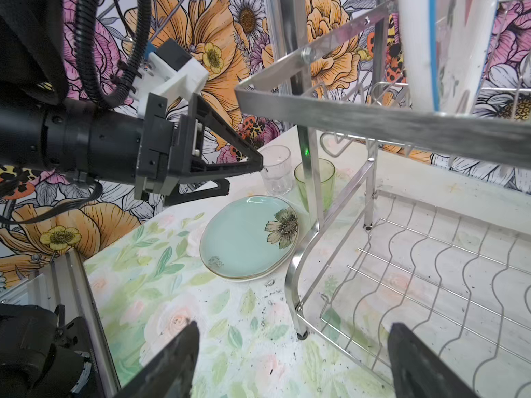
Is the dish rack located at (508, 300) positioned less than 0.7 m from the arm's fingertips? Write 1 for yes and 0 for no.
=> 1
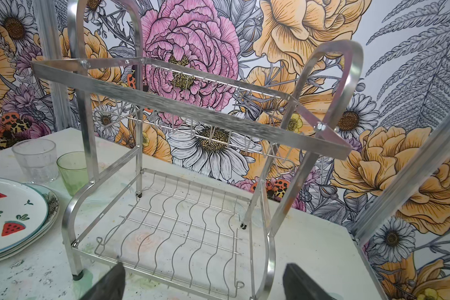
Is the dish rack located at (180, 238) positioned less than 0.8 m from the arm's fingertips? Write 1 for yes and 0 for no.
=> 1
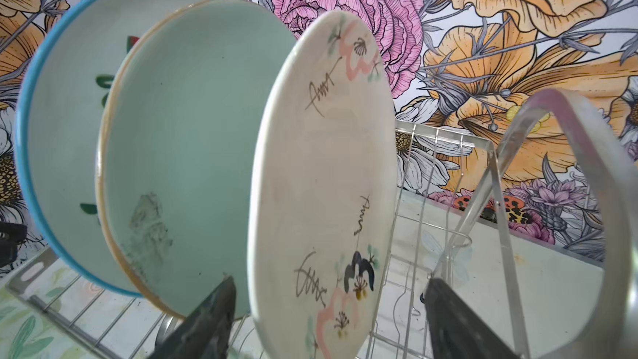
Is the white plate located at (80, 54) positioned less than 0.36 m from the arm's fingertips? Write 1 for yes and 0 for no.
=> 1
